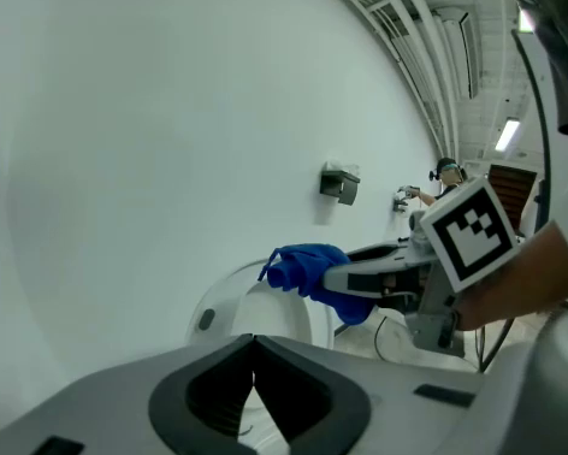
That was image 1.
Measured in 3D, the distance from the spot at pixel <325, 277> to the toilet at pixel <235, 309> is 17 cm.
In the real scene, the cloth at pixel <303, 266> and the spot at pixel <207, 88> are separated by 56 cm, point to point.
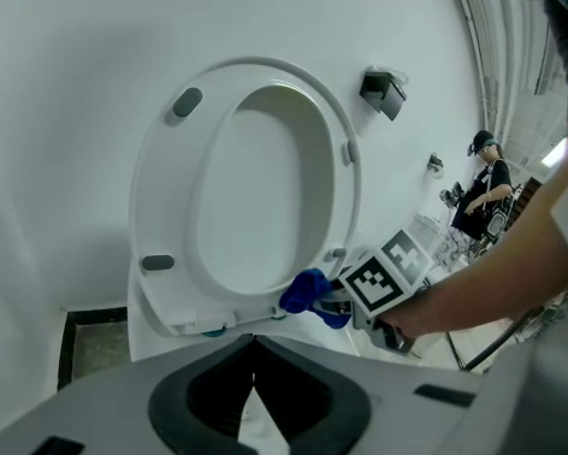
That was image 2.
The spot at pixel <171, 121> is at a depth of 16 cm.
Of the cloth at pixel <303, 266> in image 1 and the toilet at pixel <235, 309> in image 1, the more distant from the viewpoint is the toilet.
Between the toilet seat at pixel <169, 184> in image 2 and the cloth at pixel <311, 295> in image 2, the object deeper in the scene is the cloth.
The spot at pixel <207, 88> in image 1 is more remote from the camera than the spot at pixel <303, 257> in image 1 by 22 cm.
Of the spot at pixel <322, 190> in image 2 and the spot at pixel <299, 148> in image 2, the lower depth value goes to the spot at pixel <299, 148> in image 2.
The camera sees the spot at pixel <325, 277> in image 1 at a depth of 20 cm.
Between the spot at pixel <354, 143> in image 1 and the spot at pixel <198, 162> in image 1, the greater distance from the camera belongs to the spot at pixel <354, 143> in image 1.
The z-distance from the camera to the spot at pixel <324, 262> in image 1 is 21 cm.
